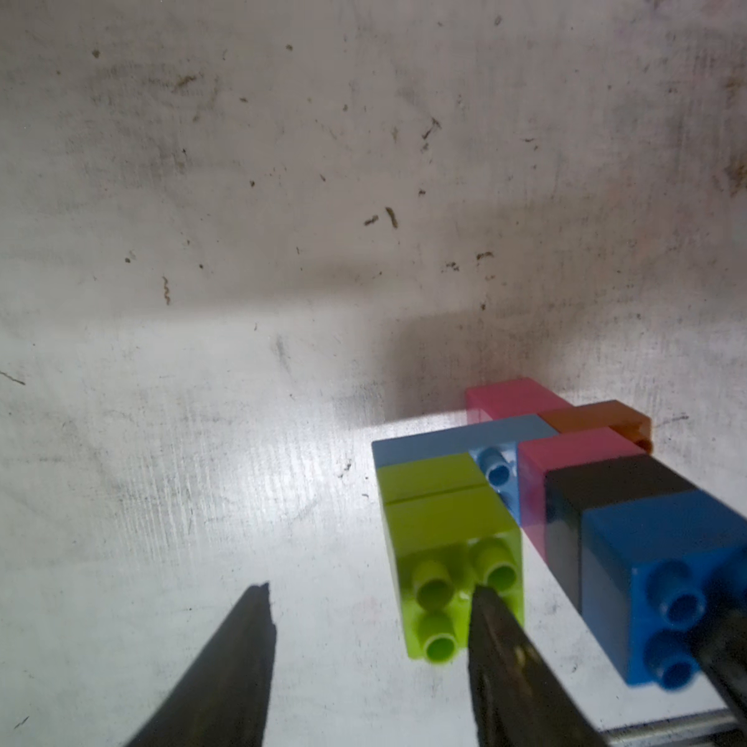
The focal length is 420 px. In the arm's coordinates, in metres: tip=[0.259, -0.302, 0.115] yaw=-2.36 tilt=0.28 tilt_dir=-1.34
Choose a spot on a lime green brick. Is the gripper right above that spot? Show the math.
Lime green brick: at (450, 533)
Spot straight below the gripper: (339, 436)
Error right in the picture ≈ 0.023 m
Error up in the picture ≈ 0.009 m (as if seen from straight overhead; perspective puts the point's pixel below the landing spot)
Picture right, in the arm's axes = (cos(yaw), sin(yaw)) = (cos(-2.36), sin(-2.36)) = (-0.710, -0.704)
Picture up, in the arm's axes = (-sin(yaw), cos(yaw)) = (0.704, -0.710)
Move = error right × picture right + error up × picture up = 0.023 × (-0.710, -0.704) + 0.009 × (0.704, -0.710) = (-0.010, -0.023) m
New position = tip + move = (0.259, -0.302) + (-0.010, -0.023) = (0.249, -0.325) m
Length of the move = √((-0.010)² + (-0.023)²) = 0.025 m
Lined up (within 0.02 m)? 0.025 ≥ 0.02, so no
